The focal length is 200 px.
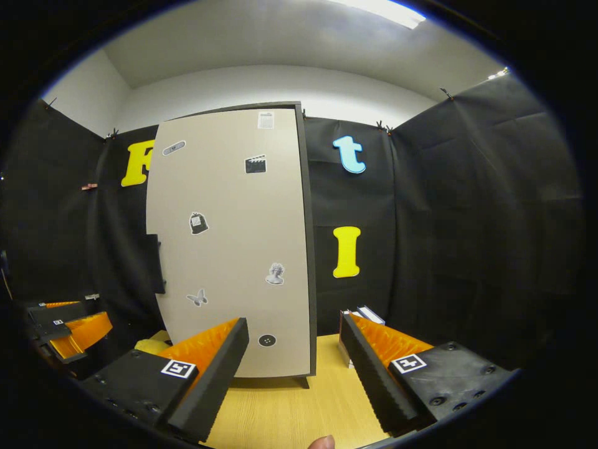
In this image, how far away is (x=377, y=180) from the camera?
118.3 cm

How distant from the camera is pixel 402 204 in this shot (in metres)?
1.13

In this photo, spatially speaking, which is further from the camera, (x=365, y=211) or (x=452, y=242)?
(x=365, y=211)

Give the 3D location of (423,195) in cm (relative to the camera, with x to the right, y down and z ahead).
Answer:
(69.3, -18.5, 94.7)

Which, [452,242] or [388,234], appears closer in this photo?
[452,242]

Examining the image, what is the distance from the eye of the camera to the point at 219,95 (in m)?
0.96

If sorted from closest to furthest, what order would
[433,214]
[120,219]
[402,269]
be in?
1. [120,219]
2. [433,214]
3. [402,269]

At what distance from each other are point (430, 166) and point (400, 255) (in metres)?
0.62

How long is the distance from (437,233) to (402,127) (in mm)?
821

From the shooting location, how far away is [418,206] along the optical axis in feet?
3.25

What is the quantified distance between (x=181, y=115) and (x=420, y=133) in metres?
1.42

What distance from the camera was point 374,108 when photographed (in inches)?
50.84

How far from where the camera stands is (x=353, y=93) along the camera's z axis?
1.28 m

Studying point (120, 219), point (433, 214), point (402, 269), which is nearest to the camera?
point (120, 219)

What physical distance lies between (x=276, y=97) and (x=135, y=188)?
1096 mm

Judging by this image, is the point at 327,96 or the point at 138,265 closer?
the point at 138,265

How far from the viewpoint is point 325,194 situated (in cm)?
111.8

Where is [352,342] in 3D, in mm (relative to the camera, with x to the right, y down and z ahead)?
(36, 86, 105)

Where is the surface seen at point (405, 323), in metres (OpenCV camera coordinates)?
(0.668, 0.678, 0.966)

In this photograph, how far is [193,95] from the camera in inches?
35.46

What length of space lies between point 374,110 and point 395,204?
90.5 cm

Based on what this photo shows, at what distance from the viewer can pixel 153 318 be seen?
0.69m

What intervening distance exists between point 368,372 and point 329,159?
3.917 feet
